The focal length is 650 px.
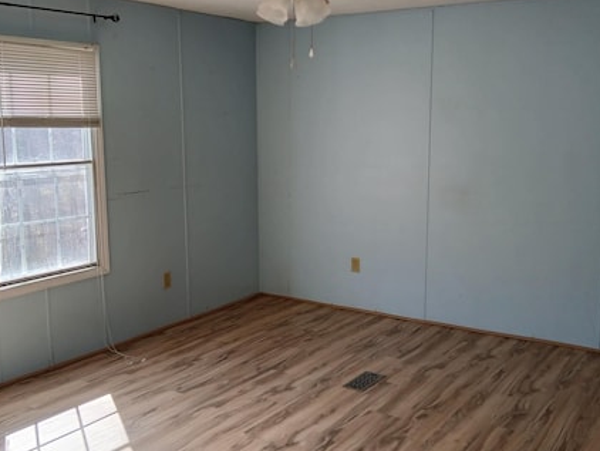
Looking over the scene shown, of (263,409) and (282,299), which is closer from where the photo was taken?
(263,409)

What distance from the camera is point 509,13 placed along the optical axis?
4437 millimetres

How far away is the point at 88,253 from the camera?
4.38 meters

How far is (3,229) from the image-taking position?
12.6ft

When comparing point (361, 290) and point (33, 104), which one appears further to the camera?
point (361, 290)

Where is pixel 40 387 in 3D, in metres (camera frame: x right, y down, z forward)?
(-1.55, 0.97, 3.90)

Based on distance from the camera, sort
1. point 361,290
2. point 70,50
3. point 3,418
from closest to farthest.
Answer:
point 3,418
point 70,50
point 361,290

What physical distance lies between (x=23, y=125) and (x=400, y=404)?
8.96 feet

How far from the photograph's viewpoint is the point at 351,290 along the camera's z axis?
5.42 metres

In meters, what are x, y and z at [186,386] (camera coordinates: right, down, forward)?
(-0.68, 0.97, 3.90)

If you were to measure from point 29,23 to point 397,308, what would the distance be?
3.32m

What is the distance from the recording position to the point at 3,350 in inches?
154

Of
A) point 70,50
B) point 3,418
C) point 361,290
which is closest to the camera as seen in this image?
point 3,418

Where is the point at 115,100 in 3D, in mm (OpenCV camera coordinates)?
(-1259, -856, 4436)

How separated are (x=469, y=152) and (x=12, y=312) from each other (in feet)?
10.7

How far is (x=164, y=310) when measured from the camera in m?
4.96

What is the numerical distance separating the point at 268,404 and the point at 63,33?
2.62m

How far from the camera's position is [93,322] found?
4428 millimetres

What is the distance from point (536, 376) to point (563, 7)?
94.5 inches

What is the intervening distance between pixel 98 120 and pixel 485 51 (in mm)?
2712

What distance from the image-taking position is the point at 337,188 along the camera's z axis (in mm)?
5362

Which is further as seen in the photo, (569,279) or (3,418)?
(569,279)

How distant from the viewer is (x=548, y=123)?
4.38 m
